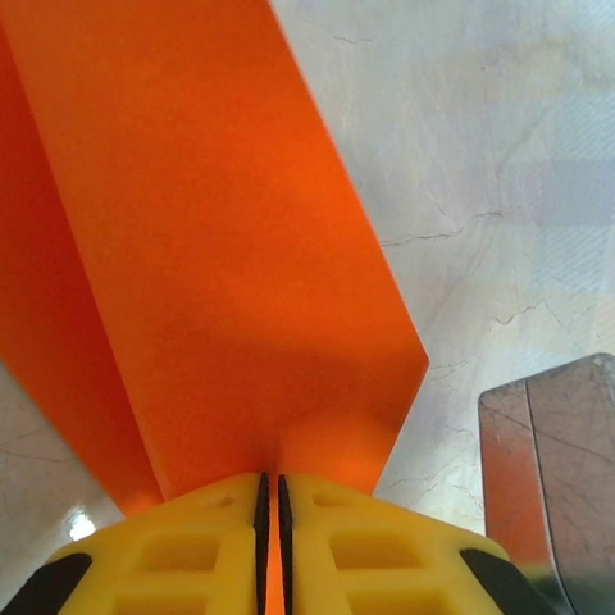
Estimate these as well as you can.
Input: Am I, at my fingertips, closer than 0.02 m to the shiny grey metal block at pixel x=572, y=475? True or false?
Output: False
Input: Is the paper at pixel x=188, y=245 left or right of the robot hand?
Output: left
Input: Along the approach direction, how far is the paper at pixel x=188, y=245 past the fingertips, in meters?
Output: 0.025
Input: Homework: in the wrist camera image, how far above or below the gripper axis is the paper at pixel x=188, y=245, in meters? Use signs: + is up.
Output: 0.041
